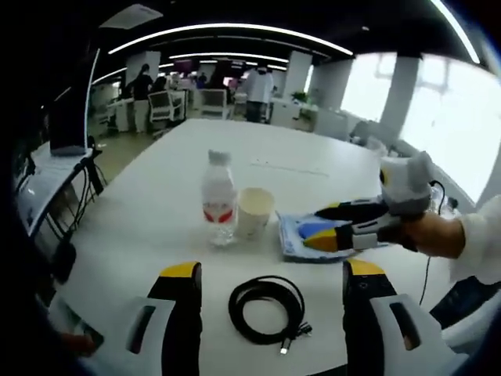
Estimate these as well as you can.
the paper cup broader than 8.1 centimeters
Yes or no?

No.

What is the maximum extent of the paper cup?

Looks like 9.4 centimeters.

Based on this photo, what's the distance between the paper cup at [256, 201] and the bottle at [218, 187]?

Around 8.8 centimeters.

To grasp the bottle at [218, 187], what opening width is needed?

Something like 4.9 centimeters.

Tell me the distance from the viewpoint to the bottle at [218, 187].

Maybe 21.8 centimeters.

